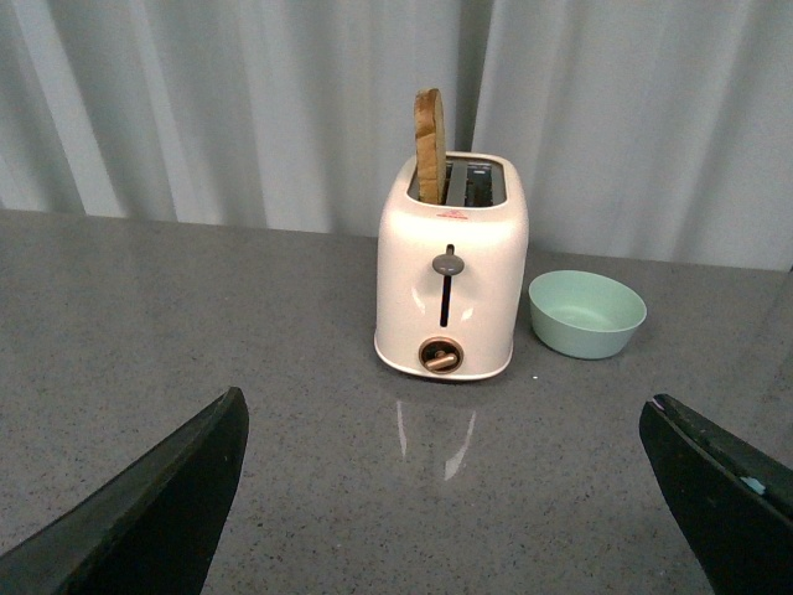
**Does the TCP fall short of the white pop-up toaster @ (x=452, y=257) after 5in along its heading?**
Yes.

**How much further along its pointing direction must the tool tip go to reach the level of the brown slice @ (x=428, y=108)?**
0.364m.

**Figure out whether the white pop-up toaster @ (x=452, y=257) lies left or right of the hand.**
Right.

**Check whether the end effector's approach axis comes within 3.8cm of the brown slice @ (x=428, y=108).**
Yes.

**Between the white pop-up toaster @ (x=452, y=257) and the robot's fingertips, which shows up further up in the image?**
The white pop-up toaster @ (x=452, y=257).

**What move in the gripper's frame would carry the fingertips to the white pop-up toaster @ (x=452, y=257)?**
Right 0.034m, down 0.084m, forward 0.259m.

